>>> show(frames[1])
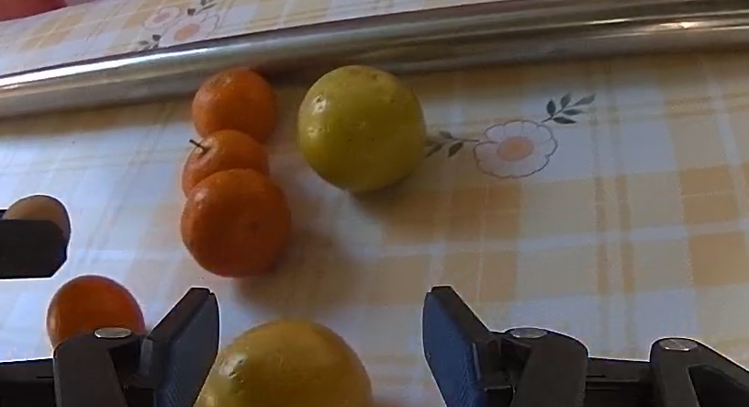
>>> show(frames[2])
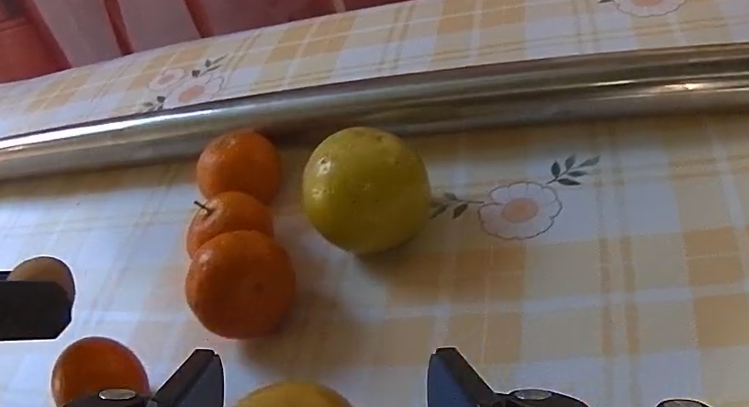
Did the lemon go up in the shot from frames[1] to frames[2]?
No

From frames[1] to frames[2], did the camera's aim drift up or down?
Up

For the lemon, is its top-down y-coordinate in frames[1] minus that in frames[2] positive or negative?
Negative

